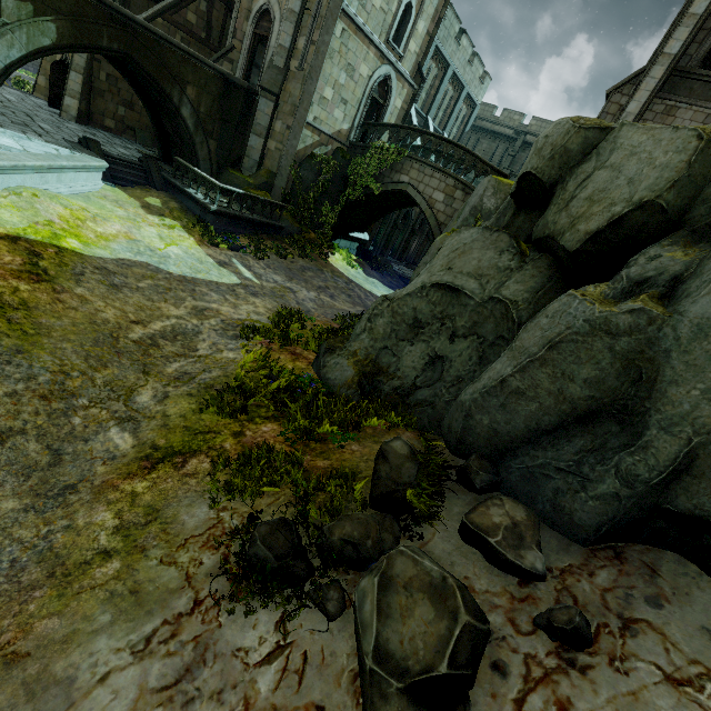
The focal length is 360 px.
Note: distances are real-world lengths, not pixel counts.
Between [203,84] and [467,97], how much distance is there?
23384 mm

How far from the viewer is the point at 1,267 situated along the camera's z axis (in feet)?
22.6

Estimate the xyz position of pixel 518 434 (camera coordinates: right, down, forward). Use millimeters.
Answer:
(2037, 994, 4449)

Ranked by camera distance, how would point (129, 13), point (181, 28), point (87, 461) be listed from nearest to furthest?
point (87, 461) → point (129, 13) → point (181, 28)

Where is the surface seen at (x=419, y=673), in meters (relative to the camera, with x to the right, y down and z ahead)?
(0.45, 2.25, 2.51)

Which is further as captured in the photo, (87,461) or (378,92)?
(378,92)

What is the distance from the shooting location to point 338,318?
13.5 m

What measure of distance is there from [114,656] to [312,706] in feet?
5.65

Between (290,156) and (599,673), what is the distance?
2001 cm

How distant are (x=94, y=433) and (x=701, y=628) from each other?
734 centimetres

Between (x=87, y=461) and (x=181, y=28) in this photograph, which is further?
(x=181, y=28)

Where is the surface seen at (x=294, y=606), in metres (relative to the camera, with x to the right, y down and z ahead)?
(-0.57, 2.34, 3.33)

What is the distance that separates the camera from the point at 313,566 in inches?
146

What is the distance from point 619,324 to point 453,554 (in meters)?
2.96

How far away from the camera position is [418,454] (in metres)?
4.10

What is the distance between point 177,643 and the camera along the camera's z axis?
3082 millimetres

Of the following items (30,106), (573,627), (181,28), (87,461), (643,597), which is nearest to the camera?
(573,627)

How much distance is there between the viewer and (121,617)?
3.25m

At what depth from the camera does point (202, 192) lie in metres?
16.1

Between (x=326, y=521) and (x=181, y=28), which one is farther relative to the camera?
(x=181, y=28)

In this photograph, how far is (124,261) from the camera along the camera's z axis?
1001cm

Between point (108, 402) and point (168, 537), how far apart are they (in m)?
3.13

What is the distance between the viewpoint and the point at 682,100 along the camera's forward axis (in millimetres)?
14180
